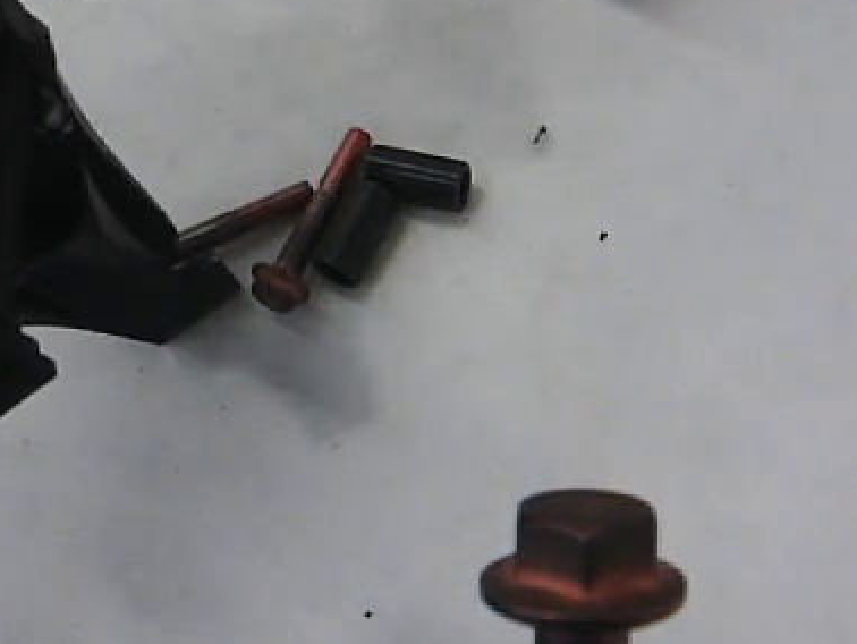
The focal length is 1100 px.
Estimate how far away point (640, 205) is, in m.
0.388
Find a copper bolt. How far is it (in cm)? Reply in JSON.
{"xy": [279, 286], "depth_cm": 36.4}
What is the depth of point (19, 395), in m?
0.255
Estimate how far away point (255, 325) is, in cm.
37.8
